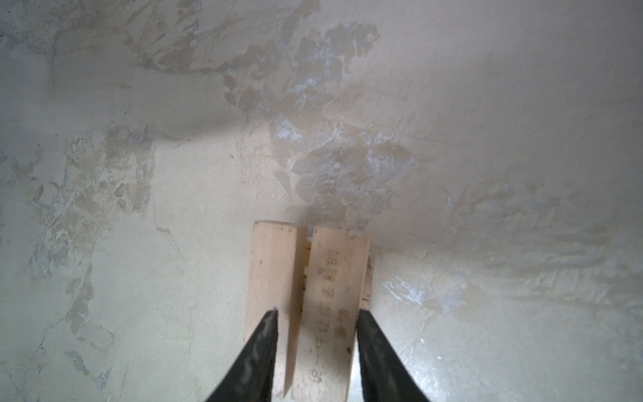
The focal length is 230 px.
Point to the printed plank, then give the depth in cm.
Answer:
(335,271), 9.9 cm

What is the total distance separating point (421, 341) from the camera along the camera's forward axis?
0.14m

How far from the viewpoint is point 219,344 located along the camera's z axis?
0.607ft

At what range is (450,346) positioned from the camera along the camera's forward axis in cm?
13.5

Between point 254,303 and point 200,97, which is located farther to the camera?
point 200,97

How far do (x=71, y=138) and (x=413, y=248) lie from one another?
0.37 metres

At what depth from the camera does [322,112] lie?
16.5 cm

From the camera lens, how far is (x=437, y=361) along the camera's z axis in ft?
0.45

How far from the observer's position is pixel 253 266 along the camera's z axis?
0.11 metres

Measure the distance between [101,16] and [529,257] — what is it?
434mm

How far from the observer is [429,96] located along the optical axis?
0.14 m

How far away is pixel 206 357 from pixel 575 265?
25.5 centimetres

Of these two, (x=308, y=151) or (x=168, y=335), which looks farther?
(x=168, y=335)

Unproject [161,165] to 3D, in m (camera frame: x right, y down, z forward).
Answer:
(-0.146, -0.028, 0.212)

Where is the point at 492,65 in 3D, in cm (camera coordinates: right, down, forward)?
(10.3, -7.3, 13.4)

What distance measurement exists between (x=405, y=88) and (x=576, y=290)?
0.14m

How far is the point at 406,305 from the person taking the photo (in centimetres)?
14.3

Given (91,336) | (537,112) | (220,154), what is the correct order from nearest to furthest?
(537,112)
(220,154)
(91,336)
